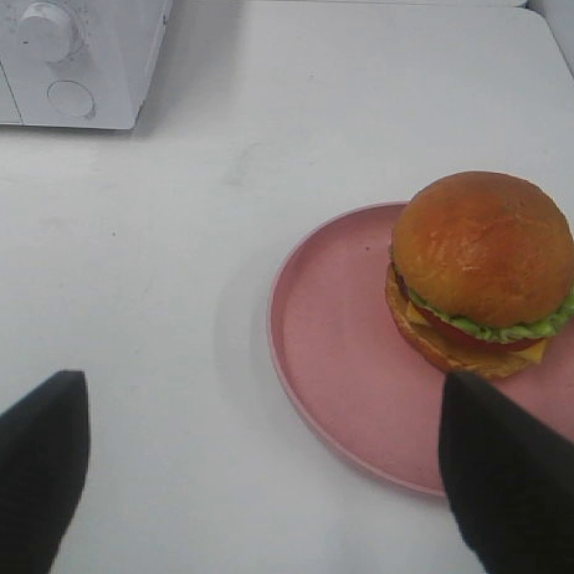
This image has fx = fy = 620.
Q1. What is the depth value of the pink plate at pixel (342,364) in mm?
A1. 391

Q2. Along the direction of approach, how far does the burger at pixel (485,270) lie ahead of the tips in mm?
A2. 205

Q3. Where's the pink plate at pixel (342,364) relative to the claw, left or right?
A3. right

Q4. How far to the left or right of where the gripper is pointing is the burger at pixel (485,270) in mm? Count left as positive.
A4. -121

